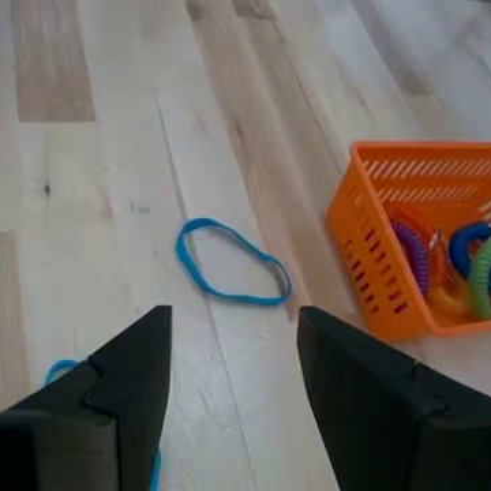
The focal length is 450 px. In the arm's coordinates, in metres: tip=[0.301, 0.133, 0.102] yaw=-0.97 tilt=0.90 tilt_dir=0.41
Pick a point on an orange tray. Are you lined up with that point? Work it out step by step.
Orange tray: pixel (464, 183)
Where the gripper would land if lowered vertically: (158, 410)
Offset right in the picture ≈ 0.197 m
Offset up in the picture ≈ 0.150 m
Picture right, in the arm's axes = (cos(yaw), sin(yaw)) = (cos(-0.97), sin(-0.97)) = (0.565, -0.825)
Picture up, in the arm's axes = (-sin(yaw), cos(yaw)) = (0.825, 0.565)
Move = offset right × picture right + offset up × picture up = 0.197 × (0.565, -0.825) + 0.150 × (0.825, 0.565) = (0.235, -0.078) m
Goal = tip + move = (0.301, 0.133) + (0.235, -0.078) = (0.536, 0.055) m
Length of the move = √(0.235² + (-0.078)²) = 0.248 m
Lined up (within 0.02 m)? 0.248 ≥ 0.02, so no
